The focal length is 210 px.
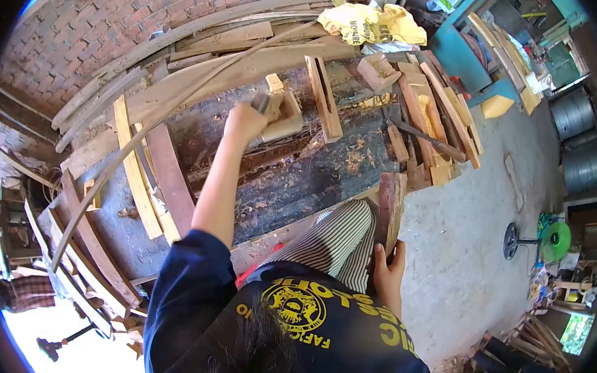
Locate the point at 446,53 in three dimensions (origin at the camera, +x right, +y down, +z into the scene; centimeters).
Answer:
(119.8, -108.0, 117.0)

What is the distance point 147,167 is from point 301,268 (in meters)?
0.479

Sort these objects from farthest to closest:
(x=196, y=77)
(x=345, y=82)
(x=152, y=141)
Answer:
(x=196, y=77) → (x=345, y=82) → (x=152, y=141)

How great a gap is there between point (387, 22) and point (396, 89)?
2.857 ft

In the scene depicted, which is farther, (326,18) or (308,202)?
(326,18)

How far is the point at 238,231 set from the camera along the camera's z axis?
488 millimetres

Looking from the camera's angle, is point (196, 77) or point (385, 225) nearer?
point (385, 225)

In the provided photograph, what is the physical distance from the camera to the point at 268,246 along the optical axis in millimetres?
1138

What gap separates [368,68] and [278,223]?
1.596ft

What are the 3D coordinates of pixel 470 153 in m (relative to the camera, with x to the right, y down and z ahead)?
(0.569, -0.106, 0.532)

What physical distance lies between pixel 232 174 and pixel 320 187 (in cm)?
22.6

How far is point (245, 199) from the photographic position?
19.66 inches

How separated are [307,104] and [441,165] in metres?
0.415

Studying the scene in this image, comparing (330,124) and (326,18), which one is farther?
(326,18)

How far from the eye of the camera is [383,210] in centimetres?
40.6

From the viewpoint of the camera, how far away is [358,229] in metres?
0.635

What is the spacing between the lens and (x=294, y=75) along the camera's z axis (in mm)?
546

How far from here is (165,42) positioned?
0.794m

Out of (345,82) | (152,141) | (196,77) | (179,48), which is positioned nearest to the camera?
(152,141)

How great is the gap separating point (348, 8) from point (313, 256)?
119.6cm

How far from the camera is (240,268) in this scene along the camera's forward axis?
42.97 inches

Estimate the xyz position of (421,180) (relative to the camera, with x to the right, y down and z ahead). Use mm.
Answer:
(506, -23, 775)

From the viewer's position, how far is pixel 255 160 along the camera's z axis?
70.8cm
